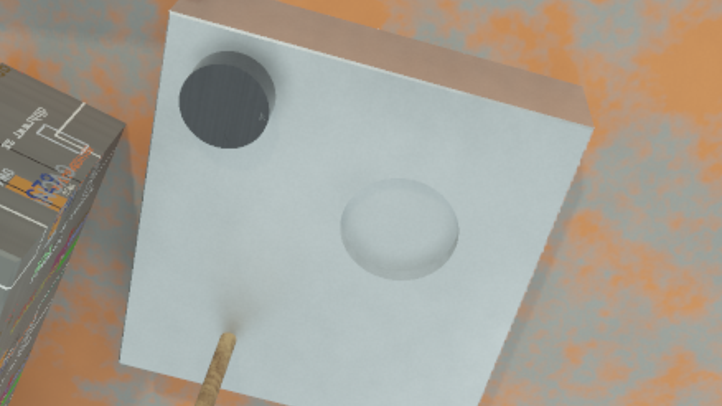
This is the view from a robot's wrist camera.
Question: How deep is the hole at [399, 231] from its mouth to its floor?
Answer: 5mm

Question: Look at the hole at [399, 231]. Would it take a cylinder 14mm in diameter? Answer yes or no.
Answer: yes

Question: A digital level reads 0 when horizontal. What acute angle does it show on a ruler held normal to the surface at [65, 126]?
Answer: 0 deg

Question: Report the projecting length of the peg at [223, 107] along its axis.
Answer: 8mm

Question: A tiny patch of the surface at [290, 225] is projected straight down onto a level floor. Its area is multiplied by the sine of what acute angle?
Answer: 90 deg

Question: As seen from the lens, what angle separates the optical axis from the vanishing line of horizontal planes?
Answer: 60 deg

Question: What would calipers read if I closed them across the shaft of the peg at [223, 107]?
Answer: 21mm

